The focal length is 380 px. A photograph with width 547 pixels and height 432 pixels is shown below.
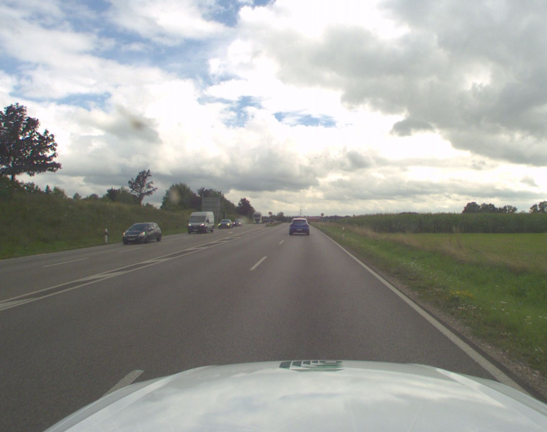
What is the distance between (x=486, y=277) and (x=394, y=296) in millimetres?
4306

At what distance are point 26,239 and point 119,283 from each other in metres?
19.3

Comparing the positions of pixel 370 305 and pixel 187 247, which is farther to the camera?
pixel 187 247

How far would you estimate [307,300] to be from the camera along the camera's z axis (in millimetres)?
7179

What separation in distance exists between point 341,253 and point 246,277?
767 centimetres

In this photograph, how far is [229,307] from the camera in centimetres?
678

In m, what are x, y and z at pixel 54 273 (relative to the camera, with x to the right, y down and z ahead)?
(-6.61, 1.76, 12.42)

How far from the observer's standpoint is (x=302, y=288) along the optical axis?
8456mm

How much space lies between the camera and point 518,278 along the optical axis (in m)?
9.03

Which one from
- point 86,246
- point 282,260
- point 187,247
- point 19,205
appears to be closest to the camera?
point 282,260

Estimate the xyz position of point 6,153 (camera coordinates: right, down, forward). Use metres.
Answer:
(-17.73, -4.14, 27.41)

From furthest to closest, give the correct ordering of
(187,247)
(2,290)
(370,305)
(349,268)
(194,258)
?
(187,247), (194,258), (349,268), (2,290), (370,305)

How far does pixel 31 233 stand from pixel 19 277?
1679 cm

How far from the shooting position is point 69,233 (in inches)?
1194

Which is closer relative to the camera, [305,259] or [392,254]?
[305,259]

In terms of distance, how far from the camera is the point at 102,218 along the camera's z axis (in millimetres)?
38536

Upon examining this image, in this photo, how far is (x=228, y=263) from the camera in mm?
13545

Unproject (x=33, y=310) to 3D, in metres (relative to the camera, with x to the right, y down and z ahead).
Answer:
(-4.21, 1.65, 7.23)

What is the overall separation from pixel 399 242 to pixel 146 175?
3821 centimetres

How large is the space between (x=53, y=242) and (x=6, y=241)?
142 inches

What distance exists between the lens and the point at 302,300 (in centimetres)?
711

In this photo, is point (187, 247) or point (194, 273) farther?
point (187, 247)

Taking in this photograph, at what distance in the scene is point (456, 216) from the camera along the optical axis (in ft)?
151
